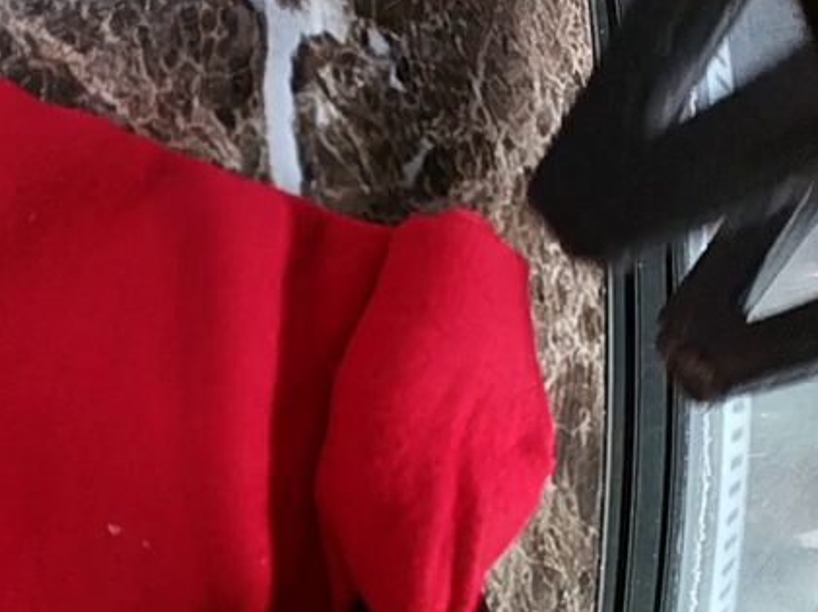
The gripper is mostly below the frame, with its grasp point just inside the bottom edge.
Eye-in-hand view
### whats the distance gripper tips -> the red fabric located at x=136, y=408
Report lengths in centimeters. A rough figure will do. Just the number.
5

